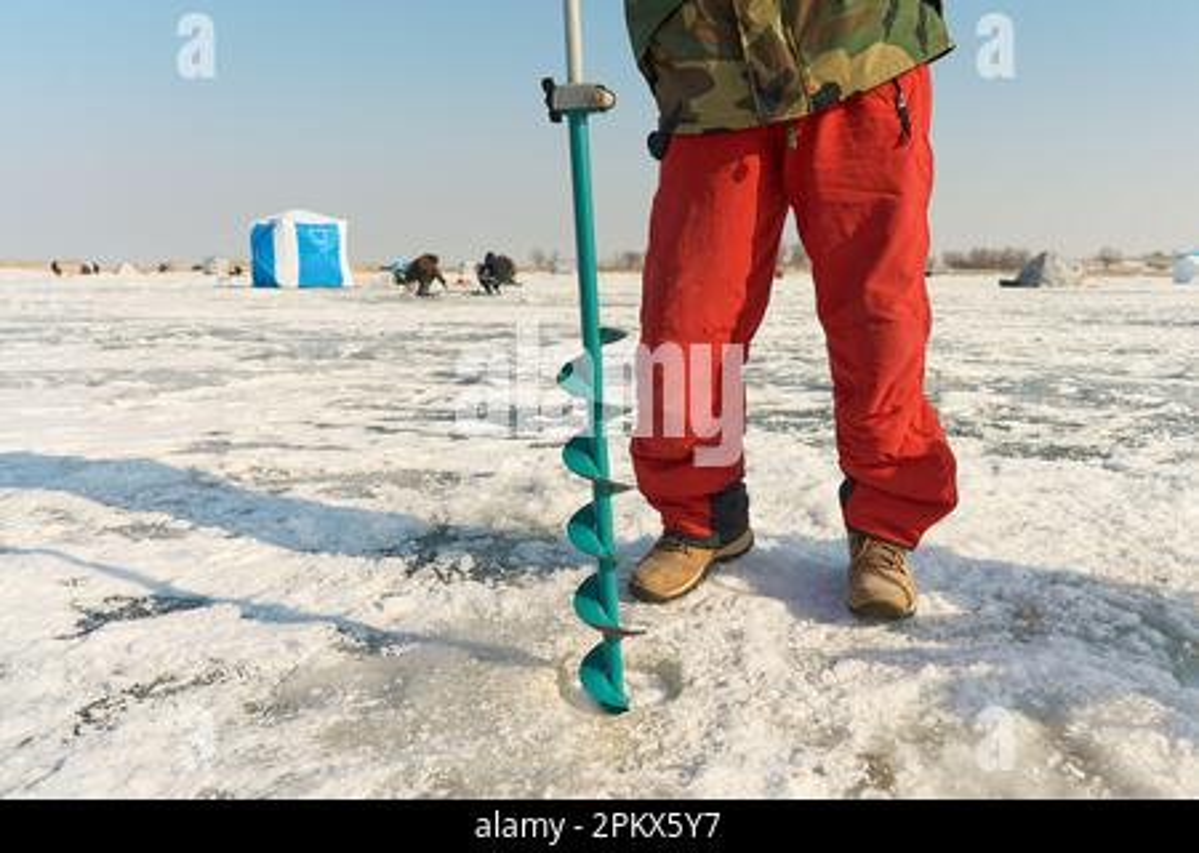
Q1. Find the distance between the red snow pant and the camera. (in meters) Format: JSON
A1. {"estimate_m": 1.93}

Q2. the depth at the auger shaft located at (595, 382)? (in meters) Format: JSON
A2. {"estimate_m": 1.69}

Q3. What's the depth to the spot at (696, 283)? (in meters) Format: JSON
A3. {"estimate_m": 2.00}

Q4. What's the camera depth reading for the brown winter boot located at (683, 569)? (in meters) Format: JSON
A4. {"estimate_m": 2.04}

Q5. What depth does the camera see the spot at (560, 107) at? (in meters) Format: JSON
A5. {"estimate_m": 1.60}

